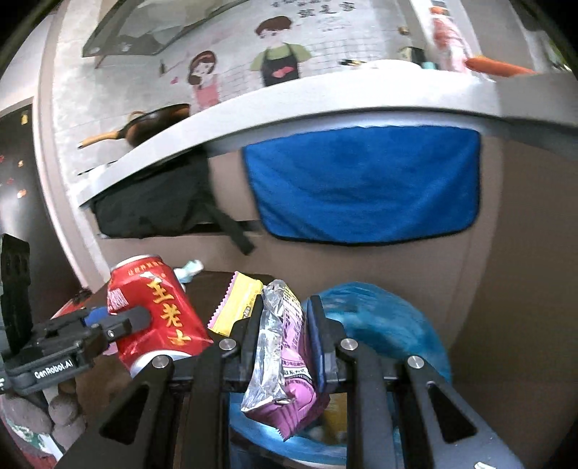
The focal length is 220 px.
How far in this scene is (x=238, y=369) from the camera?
0.226ft

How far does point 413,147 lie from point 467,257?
0.208 m

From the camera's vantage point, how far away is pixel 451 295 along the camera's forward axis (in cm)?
32.6

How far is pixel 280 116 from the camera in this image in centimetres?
26.6

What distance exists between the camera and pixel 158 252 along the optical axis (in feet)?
1.861

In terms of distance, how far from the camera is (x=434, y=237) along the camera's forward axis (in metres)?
0.289

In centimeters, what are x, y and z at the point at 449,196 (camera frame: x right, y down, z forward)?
(22.8, -6.7, 24.7)

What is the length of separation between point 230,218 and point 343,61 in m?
0.372

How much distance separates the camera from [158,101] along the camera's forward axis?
91.1cm

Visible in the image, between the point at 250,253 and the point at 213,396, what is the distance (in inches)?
15.38

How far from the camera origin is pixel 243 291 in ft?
0.460

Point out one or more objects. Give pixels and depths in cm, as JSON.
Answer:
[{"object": "blue bag", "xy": [389, 324], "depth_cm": 27.1}, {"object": "black cloth", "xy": [151, 202], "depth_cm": 45.3}, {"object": "grey counter", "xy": [325, 104], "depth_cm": 23.9}, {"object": "yellow wrapper", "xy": [234, 306], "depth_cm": 13.6}, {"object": "blue towel", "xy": [364, 184], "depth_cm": 28.5}, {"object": "wok", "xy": [151, 125], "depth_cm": 62.2}]

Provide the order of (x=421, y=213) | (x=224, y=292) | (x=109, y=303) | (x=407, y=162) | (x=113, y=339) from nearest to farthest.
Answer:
(x=113, y=339), (x=109, y=303), (x=407, y=162), (x=421, y=213), (x=224, y=292)

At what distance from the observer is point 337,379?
0.066 m

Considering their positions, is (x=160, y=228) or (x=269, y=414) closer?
(x=269, y=414)

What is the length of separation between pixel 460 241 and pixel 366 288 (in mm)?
180

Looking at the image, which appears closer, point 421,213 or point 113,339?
point 113,339

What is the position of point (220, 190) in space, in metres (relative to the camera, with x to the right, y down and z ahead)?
(-0.123, -0.098, 0.386)
